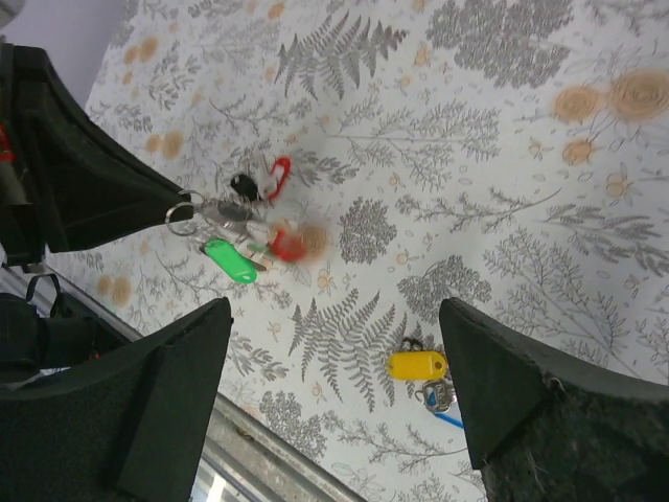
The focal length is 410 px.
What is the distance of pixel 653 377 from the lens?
260 mm

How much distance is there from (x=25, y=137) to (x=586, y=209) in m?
0.339

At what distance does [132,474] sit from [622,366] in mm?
298

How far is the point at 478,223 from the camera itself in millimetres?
328

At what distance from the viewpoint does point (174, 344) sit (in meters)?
0.099

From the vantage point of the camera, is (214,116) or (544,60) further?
(214,116)

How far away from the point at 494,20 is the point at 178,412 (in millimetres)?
389

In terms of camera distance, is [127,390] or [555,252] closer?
[127,390]

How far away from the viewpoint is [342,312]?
37.3cm

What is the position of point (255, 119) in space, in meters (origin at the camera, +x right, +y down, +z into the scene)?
(-0.094, -0.155, 0.464)

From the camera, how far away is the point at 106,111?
2.030 ft

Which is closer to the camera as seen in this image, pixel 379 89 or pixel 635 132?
pixel 635 132

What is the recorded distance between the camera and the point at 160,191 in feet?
0.832

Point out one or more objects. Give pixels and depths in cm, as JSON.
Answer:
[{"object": "yellow key", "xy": [418, 365], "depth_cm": 32.6}]

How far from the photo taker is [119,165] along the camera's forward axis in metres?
0.231

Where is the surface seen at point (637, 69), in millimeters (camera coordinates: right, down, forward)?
(216, -135, 293)

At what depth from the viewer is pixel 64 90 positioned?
20.7 cm

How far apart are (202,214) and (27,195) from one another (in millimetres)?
106
